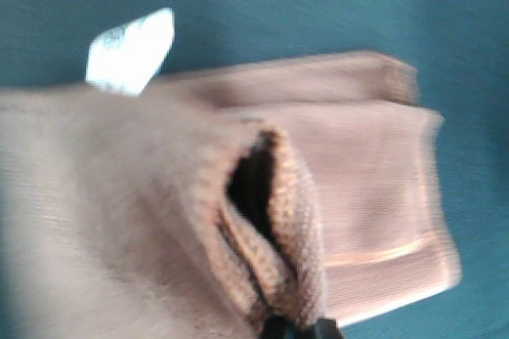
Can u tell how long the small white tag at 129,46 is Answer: 39 millimetres
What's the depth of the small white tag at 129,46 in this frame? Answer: 211 millimetres
